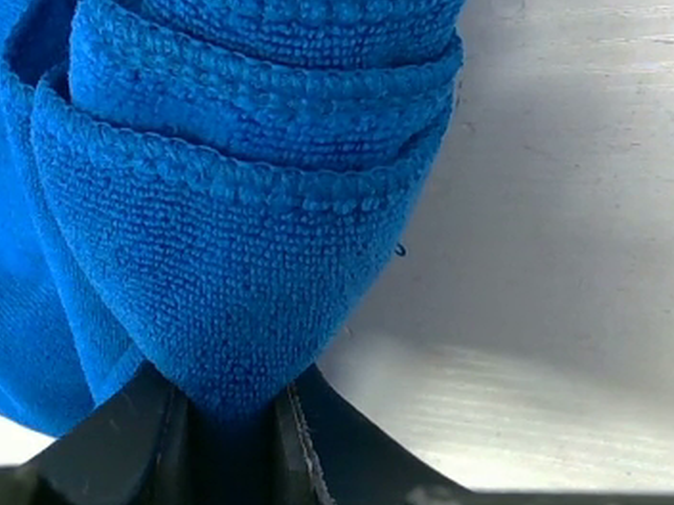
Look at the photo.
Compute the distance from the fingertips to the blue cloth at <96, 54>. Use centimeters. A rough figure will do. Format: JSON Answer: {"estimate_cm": 7}
